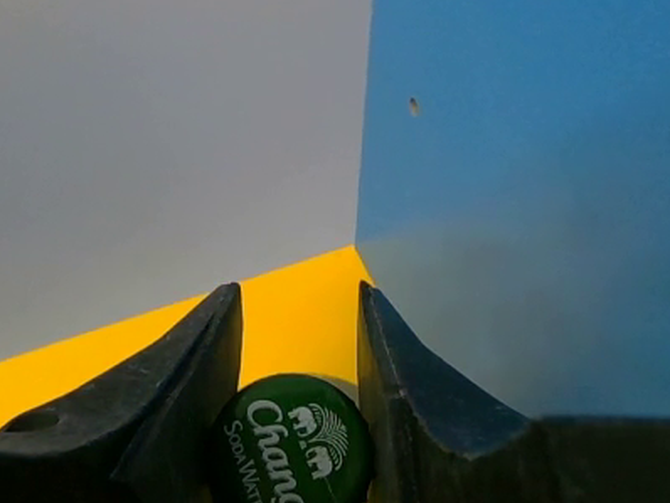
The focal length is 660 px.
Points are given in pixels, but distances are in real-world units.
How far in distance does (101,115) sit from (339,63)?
0.08m

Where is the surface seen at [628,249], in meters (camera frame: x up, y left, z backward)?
(0.000, -0.062, -0.140)

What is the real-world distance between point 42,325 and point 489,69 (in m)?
0.21

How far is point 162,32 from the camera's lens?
196 millimetres

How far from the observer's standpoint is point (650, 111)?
0.12m

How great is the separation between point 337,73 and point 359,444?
0.534 feet

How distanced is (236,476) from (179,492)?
0.02m

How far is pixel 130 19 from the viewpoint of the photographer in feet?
0.62

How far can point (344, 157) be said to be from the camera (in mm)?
275

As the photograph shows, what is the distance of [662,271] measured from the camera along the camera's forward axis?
133 mm

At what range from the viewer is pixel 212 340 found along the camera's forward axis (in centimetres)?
10.9

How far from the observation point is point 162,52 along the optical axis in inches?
7.94

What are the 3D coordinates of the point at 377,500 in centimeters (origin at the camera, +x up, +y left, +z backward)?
(-3.0, -0.5, -8.1)

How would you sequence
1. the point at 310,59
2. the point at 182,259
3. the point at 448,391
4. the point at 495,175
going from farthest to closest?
the point at 182,259 > the point at 310,59 > the point at 495,175 > the point at 448,391

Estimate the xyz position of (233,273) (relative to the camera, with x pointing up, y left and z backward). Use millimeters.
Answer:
(-10, 47, -308)

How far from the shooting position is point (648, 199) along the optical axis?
13.0cm

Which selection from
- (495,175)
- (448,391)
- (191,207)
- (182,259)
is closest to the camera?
(448,391)

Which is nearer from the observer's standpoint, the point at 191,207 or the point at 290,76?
the point at 290,76

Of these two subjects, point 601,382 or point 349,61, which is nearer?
point 601,382

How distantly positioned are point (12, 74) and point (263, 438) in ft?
0.47

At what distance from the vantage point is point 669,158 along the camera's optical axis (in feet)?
0.40

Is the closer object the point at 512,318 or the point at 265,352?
the point at 512,318

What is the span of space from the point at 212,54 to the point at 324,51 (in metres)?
0.04
